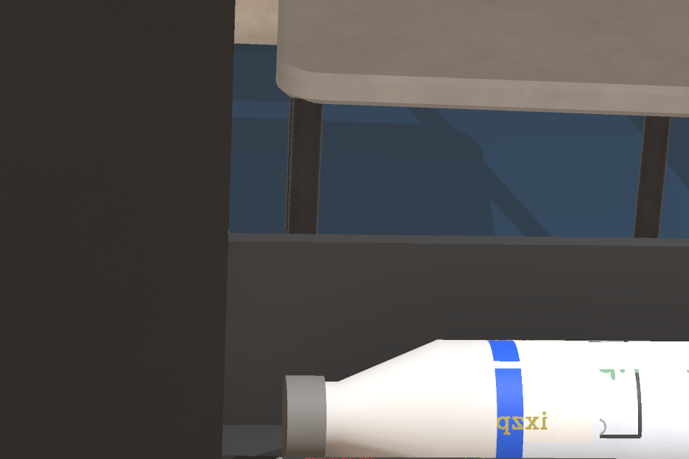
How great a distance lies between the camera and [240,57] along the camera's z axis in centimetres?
379.2

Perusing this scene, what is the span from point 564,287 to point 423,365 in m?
0.076

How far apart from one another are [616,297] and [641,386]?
0.208 ft

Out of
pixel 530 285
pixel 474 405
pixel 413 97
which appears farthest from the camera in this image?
pixel 413 97

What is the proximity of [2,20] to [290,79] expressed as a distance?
2.021 m

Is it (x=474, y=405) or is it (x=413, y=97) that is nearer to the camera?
(x=474, y=405)

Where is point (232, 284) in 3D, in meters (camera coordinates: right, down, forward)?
(-0.039, 0.019, 0.950)

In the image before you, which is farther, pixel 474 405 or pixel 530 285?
pixel 530 285

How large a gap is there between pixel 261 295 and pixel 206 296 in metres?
0.460

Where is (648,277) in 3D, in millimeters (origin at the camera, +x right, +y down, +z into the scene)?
(107, 17, 960)

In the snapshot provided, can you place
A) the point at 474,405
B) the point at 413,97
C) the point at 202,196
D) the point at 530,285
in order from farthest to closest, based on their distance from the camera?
the point at 413,97
the point at 530,285
the point at 474,405
the point at 202,196

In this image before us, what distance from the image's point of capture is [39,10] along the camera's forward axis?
467 mm

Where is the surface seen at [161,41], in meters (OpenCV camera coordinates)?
(-0.032, -0.033, 0.472)

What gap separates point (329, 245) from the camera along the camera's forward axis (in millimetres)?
947

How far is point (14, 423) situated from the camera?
0.500m

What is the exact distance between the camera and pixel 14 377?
49.6cm

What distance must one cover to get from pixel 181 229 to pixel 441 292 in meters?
0.475

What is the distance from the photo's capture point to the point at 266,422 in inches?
38.34

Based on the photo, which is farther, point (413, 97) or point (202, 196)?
point (413, 97)

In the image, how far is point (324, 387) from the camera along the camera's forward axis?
912mm

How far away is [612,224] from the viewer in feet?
10.929

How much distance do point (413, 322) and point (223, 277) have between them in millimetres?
473

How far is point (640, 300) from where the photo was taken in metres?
0.964
